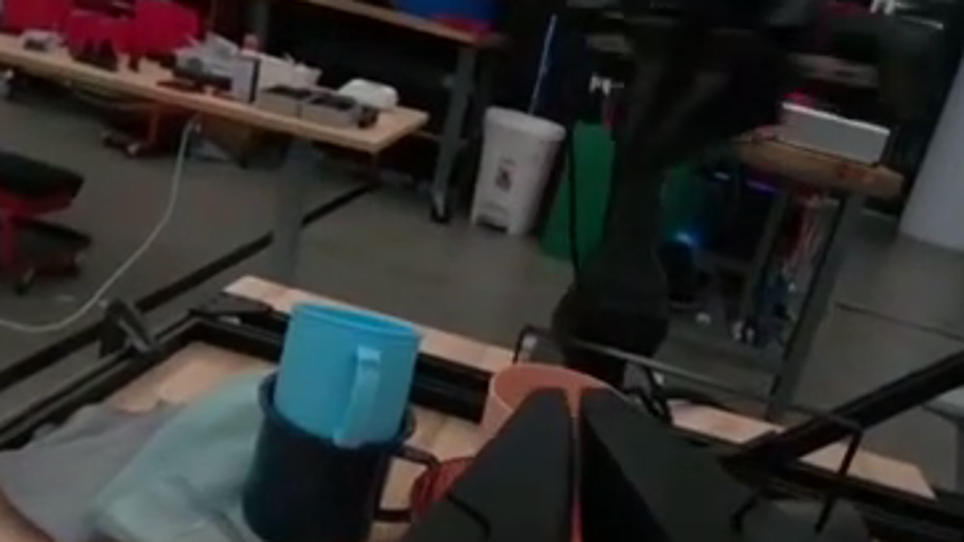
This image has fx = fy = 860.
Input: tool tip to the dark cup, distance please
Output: My estimate: 447mm.
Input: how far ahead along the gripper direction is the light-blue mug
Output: The light-blue mug is 372mm ahead.
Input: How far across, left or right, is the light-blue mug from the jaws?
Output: Roughly 101mm left.
